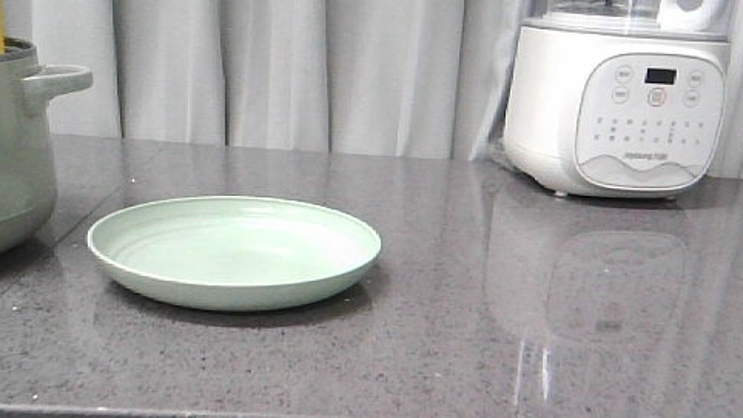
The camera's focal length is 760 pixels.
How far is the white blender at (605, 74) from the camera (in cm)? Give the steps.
Real size ≈ 21.4 cm
Edge pixels: (515, 65), (723, 87)
Apparent size = √((723 - 515)² + (87 - 65)²) = 209 px
Depth = focal length · real size / apparent size = 760 · 21.4 / 209 = 77.8 cm
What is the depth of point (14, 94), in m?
0.49
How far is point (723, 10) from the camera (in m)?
0.76
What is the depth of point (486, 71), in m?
0.94
